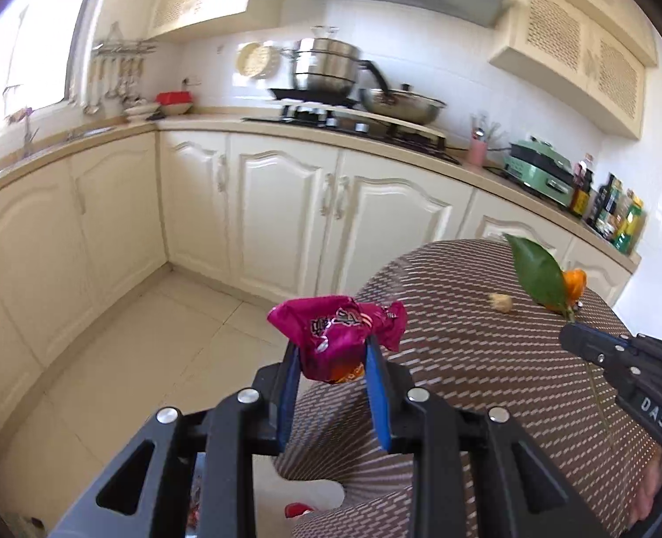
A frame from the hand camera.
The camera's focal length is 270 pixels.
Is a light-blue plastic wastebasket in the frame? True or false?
False.
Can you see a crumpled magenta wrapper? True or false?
True.
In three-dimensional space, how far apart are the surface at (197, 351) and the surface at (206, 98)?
141.7cm.
